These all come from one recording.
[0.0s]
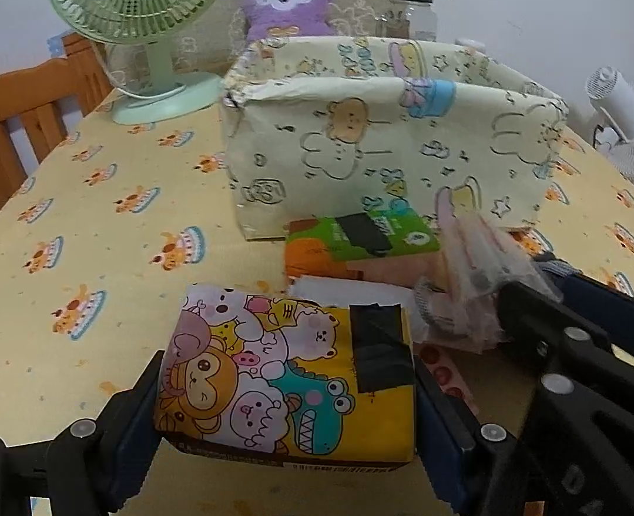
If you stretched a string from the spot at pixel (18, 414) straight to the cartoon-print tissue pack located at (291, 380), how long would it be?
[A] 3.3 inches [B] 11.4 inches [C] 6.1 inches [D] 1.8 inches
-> [C]
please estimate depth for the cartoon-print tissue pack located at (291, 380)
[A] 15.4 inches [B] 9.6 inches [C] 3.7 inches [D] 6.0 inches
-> [C]
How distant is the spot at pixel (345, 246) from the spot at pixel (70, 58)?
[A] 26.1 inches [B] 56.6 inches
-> [A]
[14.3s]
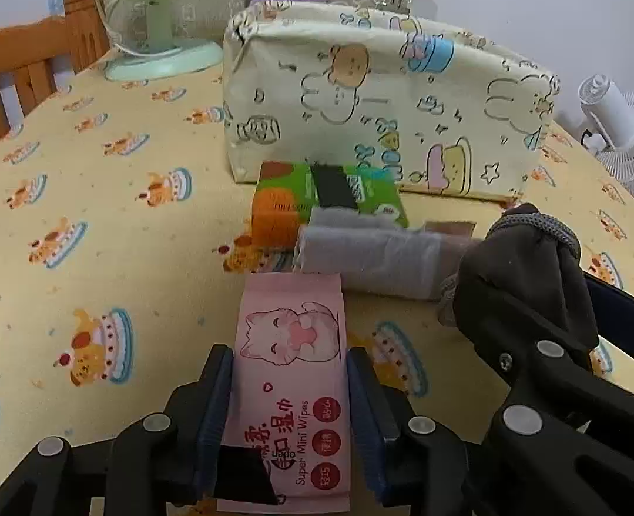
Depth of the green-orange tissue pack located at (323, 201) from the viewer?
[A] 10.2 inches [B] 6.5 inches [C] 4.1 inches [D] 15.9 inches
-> [B]
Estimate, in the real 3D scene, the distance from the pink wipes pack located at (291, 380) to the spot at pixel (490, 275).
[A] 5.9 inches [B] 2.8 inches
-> [B]
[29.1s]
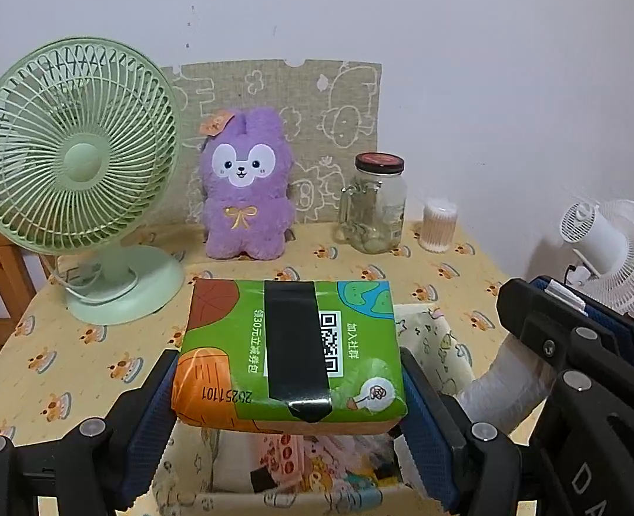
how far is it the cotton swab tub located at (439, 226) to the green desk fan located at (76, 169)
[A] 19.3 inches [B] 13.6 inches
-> [A]
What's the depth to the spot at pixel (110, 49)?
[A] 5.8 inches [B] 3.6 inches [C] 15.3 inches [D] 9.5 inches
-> [D]
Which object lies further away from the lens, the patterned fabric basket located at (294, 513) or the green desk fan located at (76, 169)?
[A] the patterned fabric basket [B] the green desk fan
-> [B]
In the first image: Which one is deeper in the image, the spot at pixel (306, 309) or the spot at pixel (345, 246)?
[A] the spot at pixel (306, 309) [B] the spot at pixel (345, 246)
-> [B]
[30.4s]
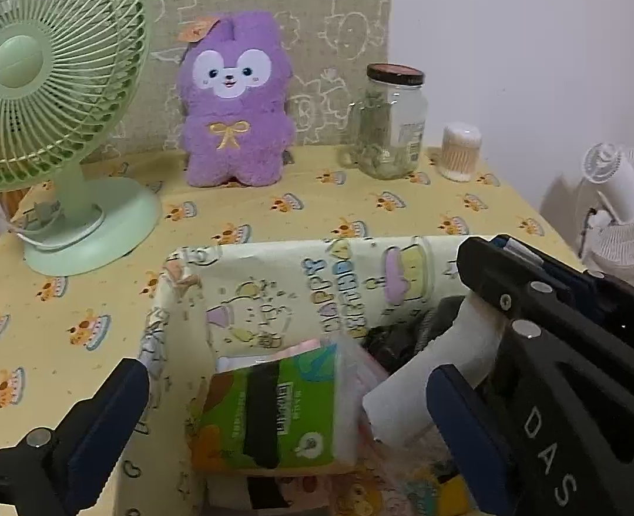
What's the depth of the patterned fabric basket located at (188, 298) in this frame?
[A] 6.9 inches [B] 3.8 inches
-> [A]
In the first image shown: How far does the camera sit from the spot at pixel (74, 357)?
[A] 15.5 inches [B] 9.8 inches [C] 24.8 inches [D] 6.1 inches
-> [D]
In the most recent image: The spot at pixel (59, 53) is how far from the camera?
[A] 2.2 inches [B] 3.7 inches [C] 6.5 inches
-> [C]
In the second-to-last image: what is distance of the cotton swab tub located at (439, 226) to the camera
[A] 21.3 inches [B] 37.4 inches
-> [A]
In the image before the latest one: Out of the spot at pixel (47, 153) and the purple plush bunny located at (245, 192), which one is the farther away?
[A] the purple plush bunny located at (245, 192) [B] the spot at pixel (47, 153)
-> [A]
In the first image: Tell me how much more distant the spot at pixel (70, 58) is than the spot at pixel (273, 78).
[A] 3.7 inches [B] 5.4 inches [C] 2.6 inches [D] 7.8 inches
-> [D]
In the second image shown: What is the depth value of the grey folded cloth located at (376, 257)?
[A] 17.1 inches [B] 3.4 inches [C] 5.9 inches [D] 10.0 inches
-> [C]
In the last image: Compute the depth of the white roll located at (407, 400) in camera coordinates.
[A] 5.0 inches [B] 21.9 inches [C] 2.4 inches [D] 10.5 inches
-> [A]
